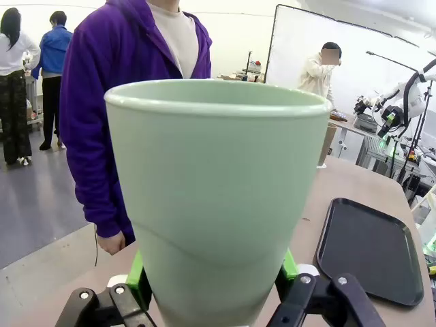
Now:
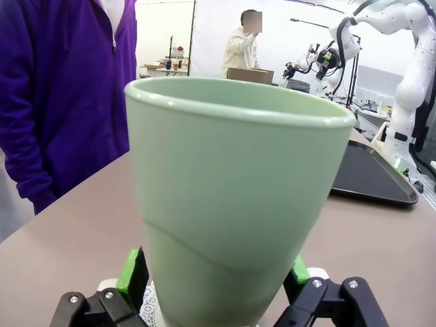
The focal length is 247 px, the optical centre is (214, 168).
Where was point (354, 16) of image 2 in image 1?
[424, 72]
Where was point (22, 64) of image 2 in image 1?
[95, 112]
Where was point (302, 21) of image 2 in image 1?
[378, 55]
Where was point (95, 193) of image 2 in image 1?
hidden
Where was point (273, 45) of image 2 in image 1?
[348, 74]
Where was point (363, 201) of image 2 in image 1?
[369, 297]
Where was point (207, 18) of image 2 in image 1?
[285, 38]
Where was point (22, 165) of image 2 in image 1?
[91, 197]
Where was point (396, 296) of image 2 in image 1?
out of view
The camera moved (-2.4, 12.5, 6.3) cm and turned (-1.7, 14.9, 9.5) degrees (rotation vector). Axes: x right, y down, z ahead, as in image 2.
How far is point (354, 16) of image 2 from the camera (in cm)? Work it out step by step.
Same point in image 1: (424, 72)
Lens distortion: too large to triangulate
Estimated depth ≈ 76.3 cm
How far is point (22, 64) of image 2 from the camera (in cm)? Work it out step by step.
Same point in image 1: (95, 112)
Lens distortion: too large to triangulate
Estimated depth ≈ 36.2 cm
